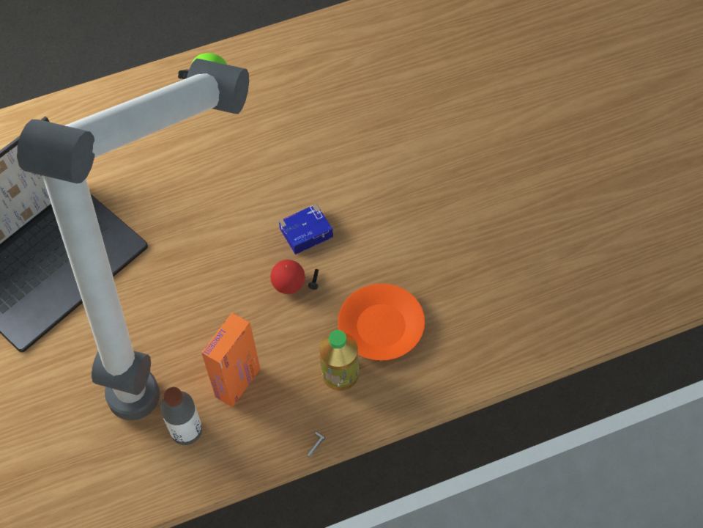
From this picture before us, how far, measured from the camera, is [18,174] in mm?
2192

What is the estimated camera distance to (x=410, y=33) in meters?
2.527

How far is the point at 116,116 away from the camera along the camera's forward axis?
1607 millimetres

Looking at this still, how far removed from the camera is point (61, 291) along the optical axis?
2.200m

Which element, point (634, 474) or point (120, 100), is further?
point (120, 100)

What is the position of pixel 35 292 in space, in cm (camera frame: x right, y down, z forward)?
(-60.3, 5.4, 220.1)

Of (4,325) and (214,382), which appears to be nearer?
(214,382)

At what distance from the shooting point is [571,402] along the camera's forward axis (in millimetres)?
2735

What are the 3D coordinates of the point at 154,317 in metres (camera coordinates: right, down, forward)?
(-0.371, 0.102, 2.178)

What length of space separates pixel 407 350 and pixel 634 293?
448mm

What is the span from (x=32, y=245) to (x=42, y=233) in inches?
1.21

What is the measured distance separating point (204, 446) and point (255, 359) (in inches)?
7.01

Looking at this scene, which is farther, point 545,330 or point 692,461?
point 545,330

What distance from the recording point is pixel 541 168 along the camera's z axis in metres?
2.330

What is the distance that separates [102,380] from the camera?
1972mm

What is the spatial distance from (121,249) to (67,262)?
106 millimetres

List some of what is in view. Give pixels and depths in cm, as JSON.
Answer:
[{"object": "laptop", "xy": [43, 254], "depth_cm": 224.3}, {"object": "hex key", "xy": [316, 444], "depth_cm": 203.1}]

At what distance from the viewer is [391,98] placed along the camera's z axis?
243.4 centimetres
